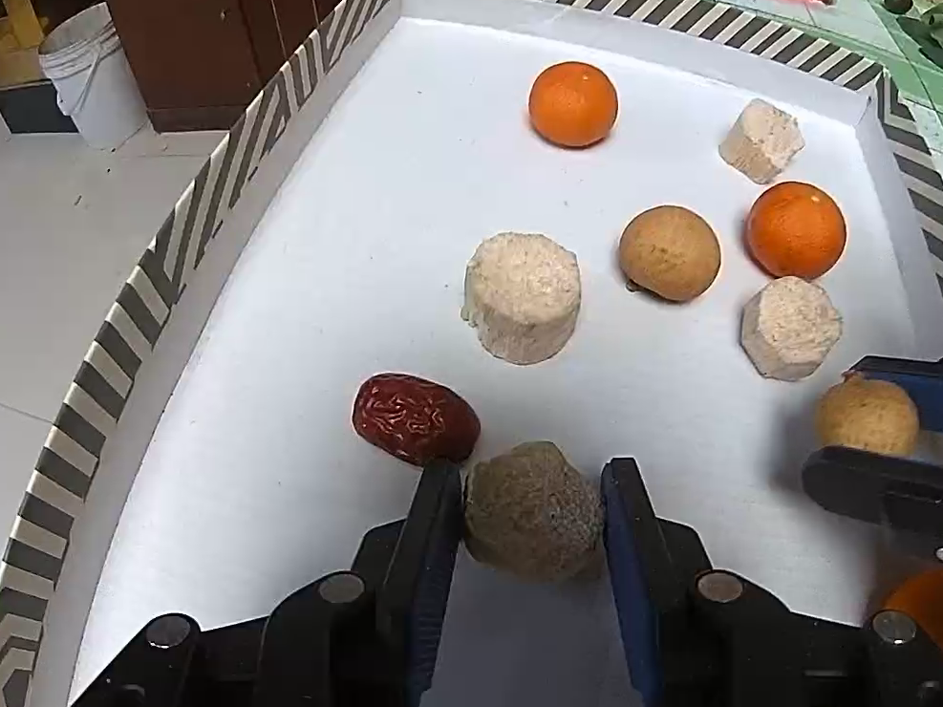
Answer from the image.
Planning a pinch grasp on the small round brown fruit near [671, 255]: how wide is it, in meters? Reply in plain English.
The physical width of the small round brown fruit near [671, 255] comes out to 0.028 meters.
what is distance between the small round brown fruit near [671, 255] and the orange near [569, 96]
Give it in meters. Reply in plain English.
The Euclidean distance from the small round brown fruit near [671, 255] to the orange near [569, 96] measures 0.069 meters.
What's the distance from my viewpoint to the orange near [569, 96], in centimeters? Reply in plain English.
The distance between the lens and the orange near [569, 96] is 18.2 centimeters.
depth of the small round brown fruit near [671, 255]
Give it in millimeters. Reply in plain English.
The depth of the small round brown fruit near [671, 255] is 151 millimeters.
